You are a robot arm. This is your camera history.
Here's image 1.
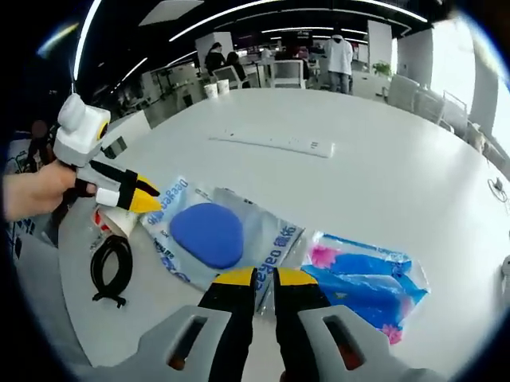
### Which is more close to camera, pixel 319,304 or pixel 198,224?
pixel 319,304

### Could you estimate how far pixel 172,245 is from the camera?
18.6 cm

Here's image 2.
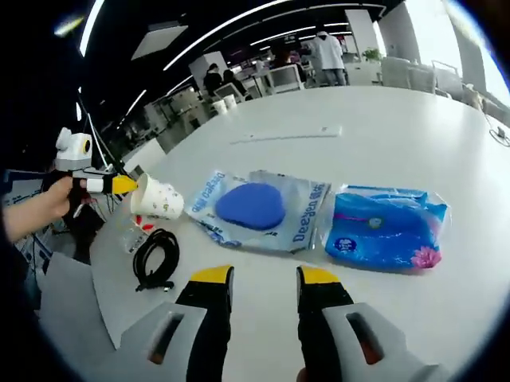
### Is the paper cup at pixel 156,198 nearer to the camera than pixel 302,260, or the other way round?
pixel 302,260

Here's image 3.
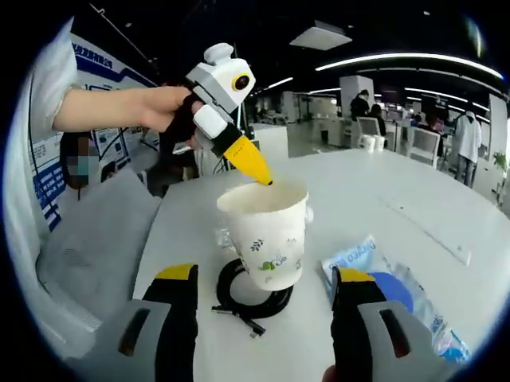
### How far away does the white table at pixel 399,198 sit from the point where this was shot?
35.1 cm

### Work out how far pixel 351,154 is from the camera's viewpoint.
72.4 cm

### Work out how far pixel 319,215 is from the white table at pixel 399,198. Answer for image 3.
25.4 cm

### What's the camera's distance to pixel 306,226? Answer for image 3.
31.6 cm

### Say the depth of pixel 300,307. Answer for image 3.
17.3 cm

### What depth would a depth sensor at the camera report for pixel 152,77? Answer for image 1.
309.7 cm

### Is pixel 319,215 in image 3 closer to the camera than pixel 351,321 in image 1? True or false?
false

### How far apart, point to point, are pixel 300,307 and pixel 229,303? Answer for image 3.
8.9 cm

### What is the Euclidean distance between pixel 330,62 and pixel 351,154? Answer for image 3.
463.3 cm

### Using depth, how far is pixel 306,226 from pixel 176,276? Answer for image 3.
26.9 cm

